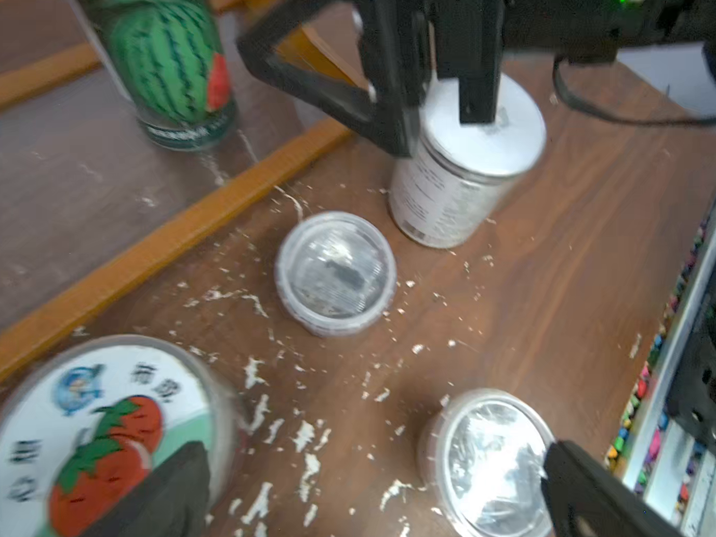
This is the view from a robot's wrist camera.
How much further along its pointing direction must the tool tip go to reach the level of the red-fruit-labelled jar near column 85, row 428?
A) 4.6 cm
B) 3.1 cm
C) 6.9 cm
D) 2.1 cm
B

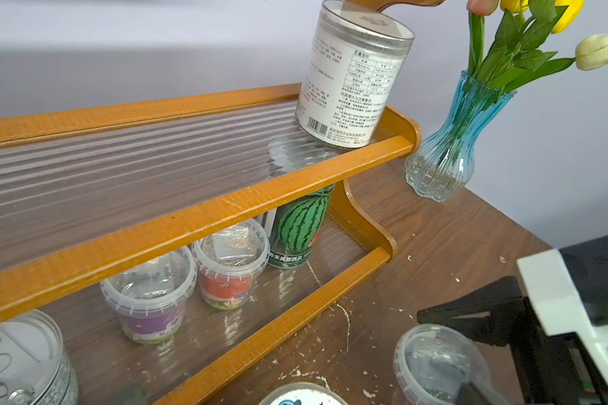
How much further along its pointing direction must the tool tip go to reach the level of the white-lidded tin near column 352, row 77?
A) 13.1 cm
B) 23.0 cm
B

